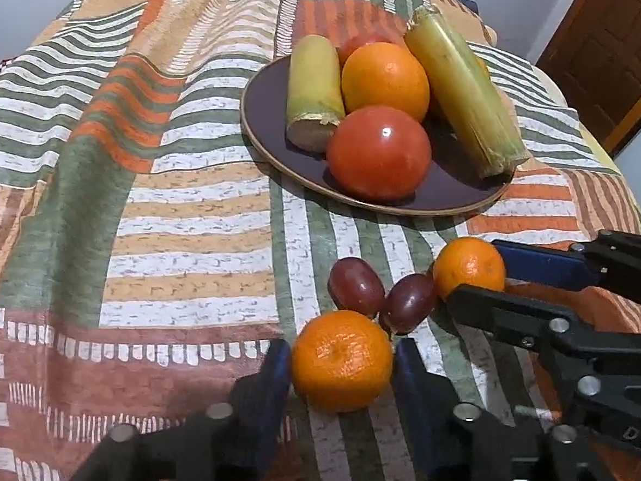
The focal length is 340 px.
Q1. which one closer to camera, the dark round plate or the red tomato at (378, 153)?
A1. The red tomato.

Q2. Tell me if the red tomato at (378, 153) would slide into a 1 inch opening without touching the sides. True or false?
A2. False.

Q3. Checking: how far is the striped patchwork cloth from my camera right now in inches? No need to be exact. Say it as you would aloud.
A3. Five inches.

